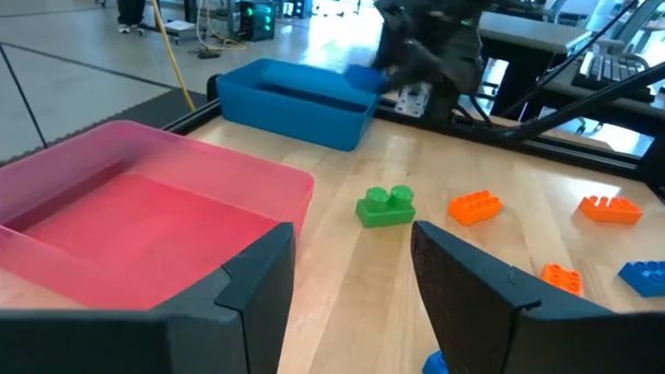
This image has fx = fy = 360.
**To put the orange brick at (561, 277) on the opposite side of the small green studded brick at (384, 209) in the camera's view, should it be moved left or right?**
Left.

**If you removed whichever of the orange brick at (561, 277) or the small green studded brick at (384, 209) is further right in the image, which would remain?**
The small green studded brick.

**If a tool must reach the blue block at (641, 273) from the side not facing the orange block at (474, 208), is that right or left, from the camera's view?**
Right.

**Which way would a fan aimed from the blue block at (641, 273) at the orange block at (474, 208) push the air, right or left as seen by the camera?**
Left.

